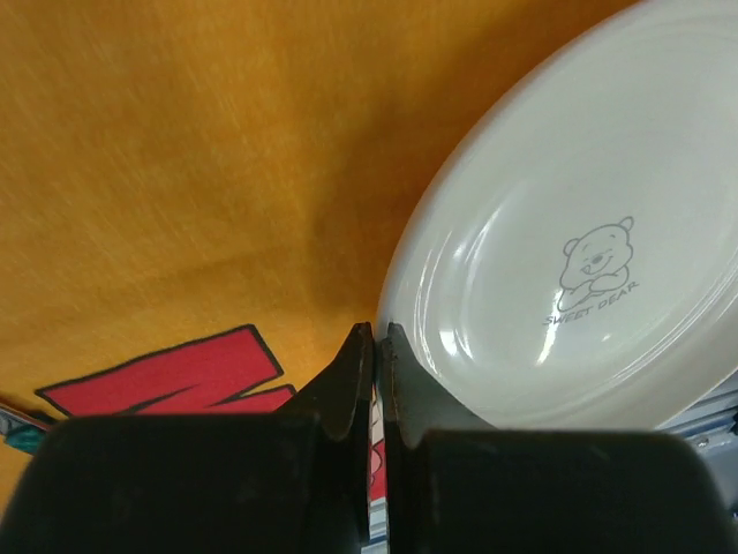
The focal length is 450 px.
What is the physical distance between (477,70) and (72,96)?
0.096 m

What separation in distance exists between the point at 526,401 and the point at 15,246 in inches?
7.86

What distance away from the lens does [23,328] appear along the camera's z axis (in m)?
0.130

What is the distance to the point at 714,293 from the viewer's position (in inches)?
8.26

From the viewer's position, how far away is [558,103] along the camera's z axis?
12.2cm

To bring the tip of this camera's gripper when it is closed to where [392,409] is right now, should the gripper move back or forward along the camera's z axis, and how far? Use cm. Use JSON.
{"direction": "back", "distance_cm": 6.9}

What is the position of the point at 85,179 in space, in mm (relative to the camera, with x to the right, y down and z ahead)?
(-70, -24, 108)

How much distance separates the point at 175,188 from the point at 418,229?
6.7 centimetres

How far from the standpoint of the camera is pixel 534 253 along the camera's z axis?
158mm

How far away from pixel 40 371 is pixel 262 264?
3.12 inches

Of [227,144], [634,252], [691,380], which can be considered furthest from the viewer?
[691,380]

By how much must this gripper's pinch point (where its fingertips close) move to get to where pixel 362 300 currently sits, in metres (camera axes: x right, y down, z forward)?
(-0.005, -0.011, 0.012)

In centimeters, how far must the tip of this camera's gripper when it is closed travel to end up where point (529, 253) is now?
6.0

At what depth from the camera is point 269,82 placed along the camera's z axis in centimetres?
10.5

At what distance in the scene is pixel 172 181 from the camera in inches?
4.50

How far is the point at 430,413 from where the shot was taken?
0.256ft

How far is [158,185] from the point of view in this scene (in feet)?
0.375

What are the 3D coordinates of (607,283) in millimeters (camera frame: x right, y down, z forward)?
(95, 2, 183)

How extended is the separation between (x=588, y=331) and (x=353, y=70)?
154mm

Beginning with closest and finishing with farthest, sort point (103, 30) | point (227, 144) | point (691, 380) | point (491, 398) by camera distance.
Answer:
point (103, 30) → point (227, 144) → point (491, 398) → point (691, 380)

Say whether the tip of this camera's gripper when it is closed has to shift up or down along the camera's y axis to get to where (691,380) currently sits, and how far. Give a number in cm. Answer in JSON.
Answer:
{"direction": "down", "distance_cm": 3.3}

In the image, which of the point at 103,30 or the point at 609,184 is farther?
the point at 609,184

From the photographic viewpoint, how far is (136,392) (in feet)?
0.526

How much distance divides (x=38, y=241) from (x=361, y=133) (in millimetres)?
88

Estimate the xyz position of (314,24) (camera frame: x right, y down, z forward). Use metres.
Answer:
(-0.014, -0.057, 0.100)

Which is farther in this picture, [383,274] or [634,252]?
[634,252]

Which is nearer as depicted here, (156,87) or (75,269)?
(156,87)
